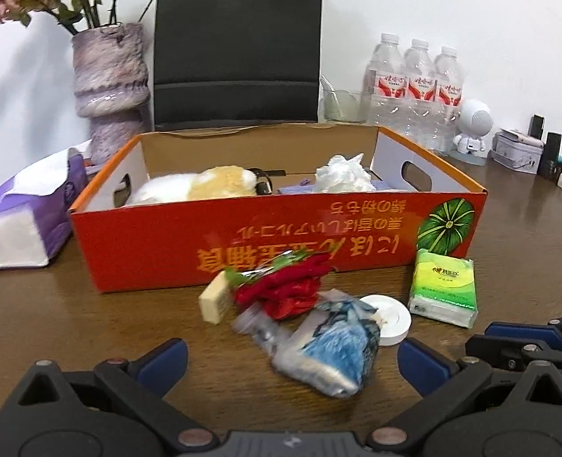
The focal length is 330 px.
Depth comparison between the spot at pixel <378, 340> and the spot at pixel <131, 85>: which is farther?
the spot at pixel <131, 85>

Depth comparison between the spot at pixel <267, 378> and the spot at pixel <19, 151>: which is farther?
the spot at pixel <19, 151>

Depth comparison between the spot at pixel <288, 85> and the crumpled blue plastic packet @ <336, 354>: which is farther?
the spot at pixel <288, 85>

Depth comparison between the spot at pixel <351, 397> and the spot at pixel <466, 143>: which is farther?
the spot at pixel <466, 143>

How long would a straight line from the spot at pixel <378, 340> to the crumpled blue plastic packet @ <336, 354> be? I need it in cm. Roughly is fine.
about 3 cm

